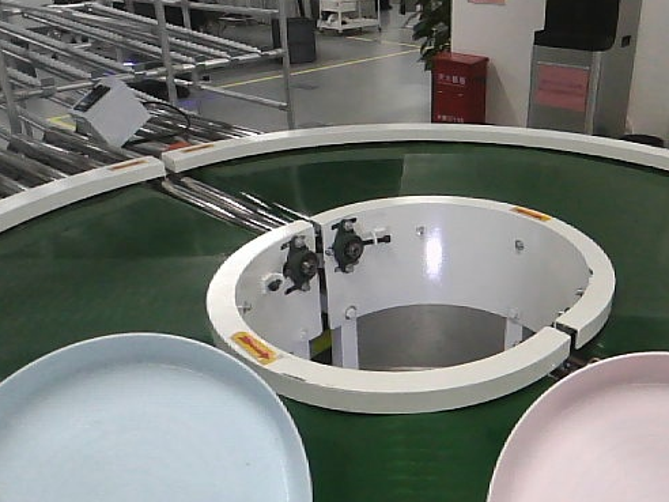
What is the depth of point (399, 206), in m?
1.308
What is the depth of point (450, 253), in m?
1.349
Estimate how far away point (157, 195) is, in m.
1.526
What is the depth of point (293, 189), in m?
1.504
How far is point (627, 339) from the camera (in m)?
0.948
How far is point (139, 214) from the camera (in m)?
1.379
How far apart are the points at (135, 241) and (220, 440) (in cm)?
99.6
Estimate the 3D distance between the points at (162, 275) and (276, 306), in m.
0.196
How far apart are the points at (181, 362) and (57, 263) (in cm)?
92.7
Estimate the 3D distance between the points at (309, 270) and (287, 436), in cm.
83.9
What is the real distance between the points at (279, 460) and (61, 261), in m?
0.976
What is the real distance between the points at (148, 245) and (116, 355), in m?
0.944
